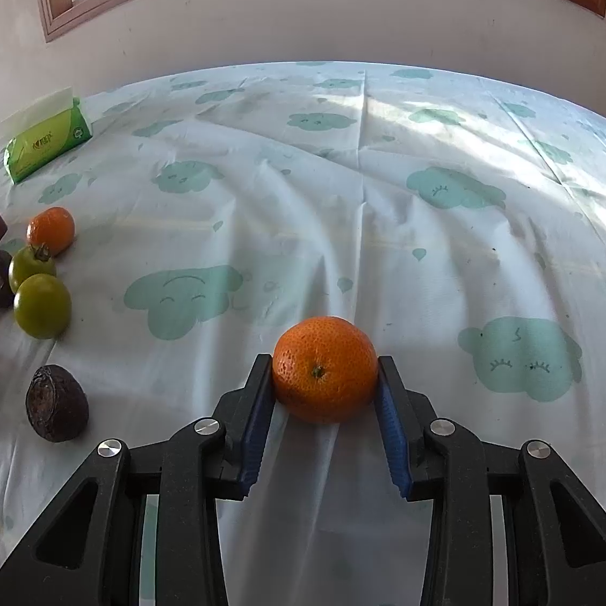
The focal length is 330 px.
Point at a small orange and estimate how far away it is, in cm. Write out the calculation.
Pixel: (325, 361)
Edge pixels: (272, 369), (377, 369)
Apparent size = 377 - 272 = 105 px
Actual size: about 3.5 cm
Distance from the camera = focal length * actual size / apparent size = 330 * 3.5 / 105 = 11.0 cm
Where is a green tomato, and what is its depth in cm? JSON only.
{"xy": [42, 301], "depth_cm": 12.4}
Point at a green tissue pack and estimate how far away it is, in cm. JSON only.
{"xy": [57, 126], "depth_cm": 28.8}
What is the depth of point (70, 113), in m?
0.293
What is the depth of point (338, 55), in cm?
61.7
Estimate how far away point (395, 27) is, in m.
0.546
